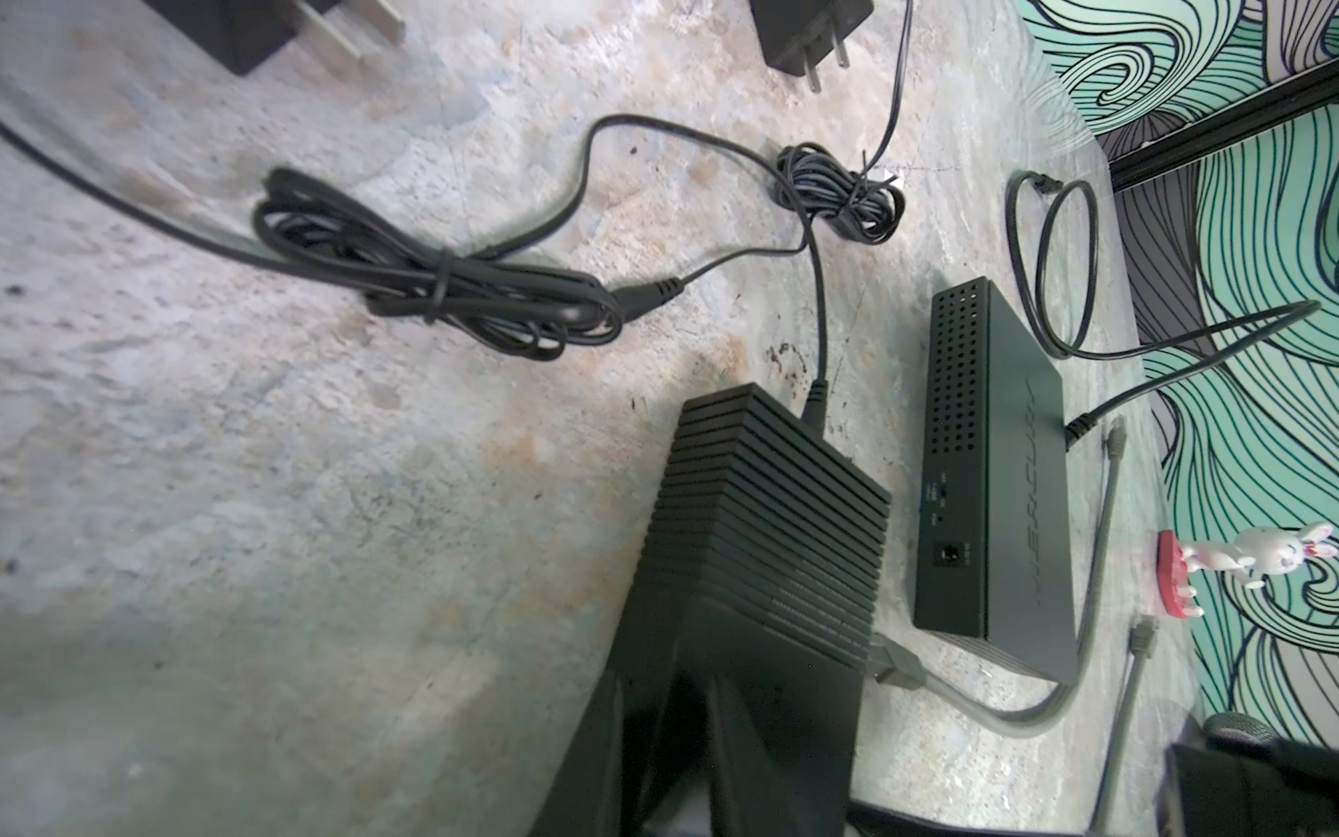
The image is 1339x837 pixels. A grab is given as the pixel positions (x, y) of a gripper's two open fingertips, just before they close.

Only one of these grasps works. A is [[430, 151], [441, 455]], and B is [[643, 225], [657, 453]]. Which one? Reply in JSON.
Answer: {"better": "A", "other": "slips"}

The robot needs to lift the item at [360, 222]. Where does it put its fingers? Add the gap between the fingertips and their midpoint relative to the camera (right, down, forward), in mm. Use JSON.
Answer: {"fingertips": [[520, 236], [529, 407]], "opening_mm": 38, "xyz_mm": [-31, -23, 107]}

